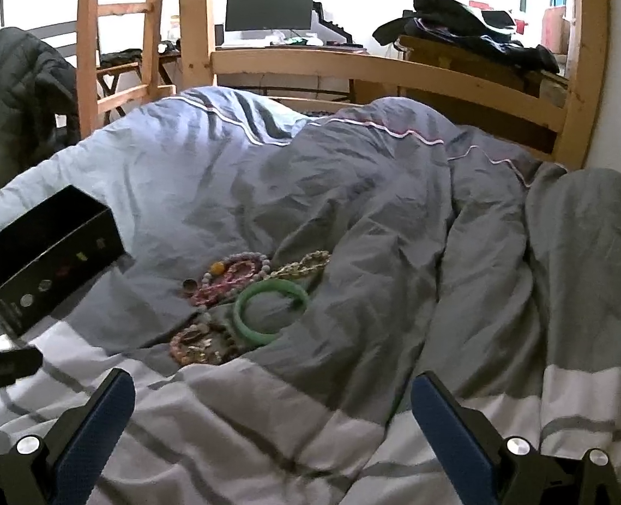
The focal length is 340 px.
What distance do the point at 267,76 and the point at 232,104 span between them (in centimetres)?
154.2

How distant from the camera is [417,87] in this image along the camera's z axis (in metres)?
0.767

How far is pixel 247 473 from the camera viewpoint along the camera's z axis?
0.176m

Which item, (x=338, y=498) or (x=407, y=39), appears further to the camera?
(x=407, y=39)

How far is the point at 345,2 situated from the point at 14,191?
1988 mm

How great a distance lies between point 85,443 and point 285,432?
0.519 ft

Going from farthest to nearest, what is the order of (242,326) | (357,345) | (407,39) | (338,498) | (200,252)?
(407,39), (200,252), (242,326), (357,345), (338,498)

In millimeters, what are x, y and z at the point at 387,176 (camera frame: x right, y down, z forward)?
(118, -115, 491)

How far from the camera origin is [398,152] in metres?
0.548

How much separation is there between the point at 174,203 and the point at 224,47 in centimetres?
162.5

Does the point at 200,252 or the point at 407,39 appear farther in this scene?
the point at 407,39

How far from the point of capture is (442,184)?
46.2 centimetres

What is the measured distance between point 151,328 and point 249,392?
0.440 feet

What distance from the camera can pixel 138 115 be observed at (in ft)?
1.871

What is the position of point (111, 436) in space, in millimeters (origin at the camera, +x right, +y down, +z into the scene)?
(-57, 52, 74)

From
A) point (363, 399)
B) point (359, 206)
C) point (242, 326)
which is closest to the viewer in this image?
point (363, 399)

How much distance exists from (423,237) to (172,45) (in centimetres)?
184.1

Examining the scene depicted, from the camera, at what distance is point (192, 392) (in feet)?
0.642

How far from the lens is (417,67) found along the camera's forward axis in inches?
28.92

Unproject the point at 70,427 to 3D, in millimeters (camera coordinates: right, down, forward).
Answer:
(-59, 43, 59)

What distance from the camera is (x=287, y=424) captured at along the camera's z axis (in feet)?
0.648

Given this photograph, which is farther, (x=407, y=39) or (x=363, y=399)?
(x=407, y=39)

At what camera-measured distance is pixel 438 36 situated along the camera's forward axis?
718 mm
